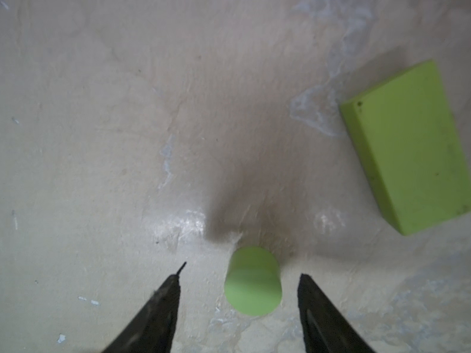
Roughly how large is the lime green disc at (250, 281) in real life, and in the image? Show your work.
Physical size ≈ 2.8 cm
Edges: (224, 284), (279, 278)
Size in the image = √((279 − 224)² + (284 − 278)²) = 55 px
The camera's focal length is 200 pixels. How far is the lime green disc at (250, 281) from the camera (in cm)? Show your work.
Distance from the camera = focal length × physical size / size in the image = 200 × 2.8 / 55 = 10.2 cm
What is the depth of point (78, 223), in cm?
12.6
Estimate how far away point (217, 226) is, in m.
0.114
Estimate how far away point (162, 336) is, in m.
0.079
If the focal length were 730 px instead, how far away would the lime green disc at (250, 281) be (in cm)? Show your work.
Distance from the camera = focal length × physical size / size in the image = 730 × 2.8 / 55 = 37.2 cm
